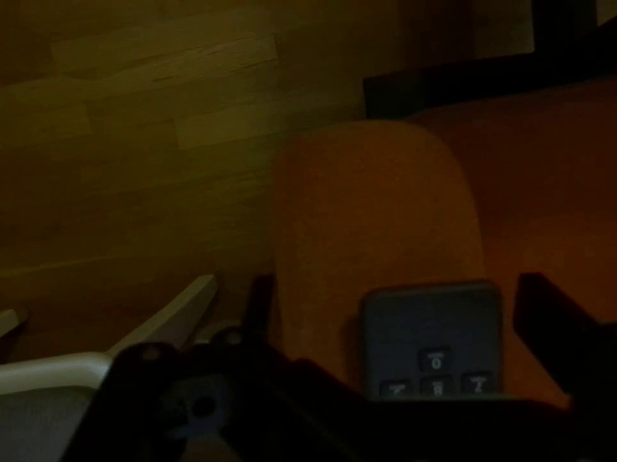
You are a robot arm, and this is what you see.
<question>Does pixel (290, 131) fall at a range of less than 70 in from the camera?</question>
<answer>yes</answer>
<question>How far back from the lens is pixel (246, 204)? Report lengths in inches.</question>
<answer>33.6 in</answer>
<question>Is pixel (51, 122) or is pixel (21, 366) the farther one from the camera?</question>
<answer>pixel (51, 122)</answer>
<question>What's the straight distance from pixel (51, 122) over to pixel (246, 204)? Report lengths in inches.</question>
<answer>15.1 in</answer>
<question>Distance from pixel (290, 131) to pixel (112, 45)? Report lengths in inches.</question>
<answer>13.7 in</answer>
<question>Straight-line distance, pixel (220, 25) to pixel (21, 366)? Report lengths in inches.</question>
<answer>25.0 in</answer>
